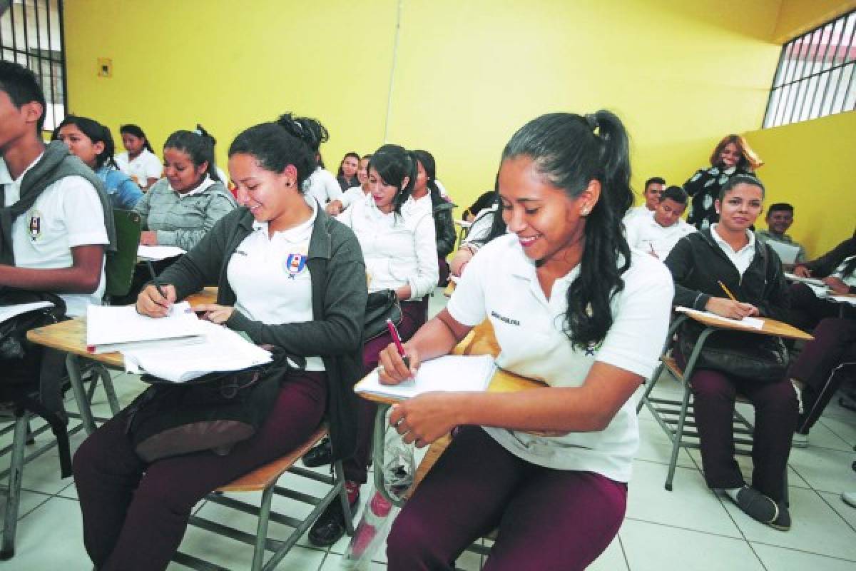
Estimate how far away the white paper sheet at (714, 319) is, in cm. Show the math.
Opposite edges: (675, 311), (764, 324)
Physical size ≈ 37.2 cm
Size in the image = sqrt((764 - 675)^2 + (324 - 311)^2) = 90 px
Focal length ≈ 480 px
Distance = focal length * physical size / size in the image = 480 * 37.2 / 90 = 198.4 cm
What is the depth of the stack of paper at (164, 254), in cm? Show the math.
Opposite edges: (137, 253), (185, 253)
Physical size ≈ 21.0 cm
Size in the image = 185 - 137 = 48 px
Distance = focal length * physical size / size in the image = 480 * 21.0 / 48 = 210.0 cm
